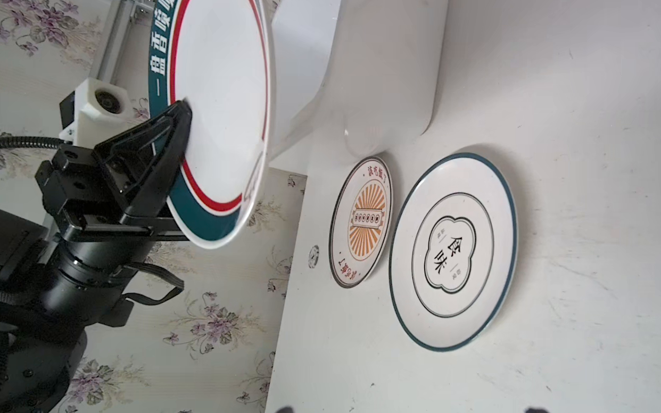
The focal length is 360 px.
As for the point at column 455, row 39 and the point at column 153, row 54, the farther away is the point at column 455, row 39.
Measured from the camera, the farther of the point at column 73, row 243 and the point at column 258, row 298 is the point at column 258, row 298.
Between the point at column 636, row 106 and the point at column 29, row 263, the one that lies farther from the camera is the point at column 29, row 263.
From the lens, the point at column 298, row 393 is about 61 cm away.
The real-world distance between the point at column 455, row 39 and the point at column 29, row 263 is approximately 46 cm.
In the real scene, the point at column 636, row 106 and the point at column 73, row 243 are separated by 42 cm, point to point.
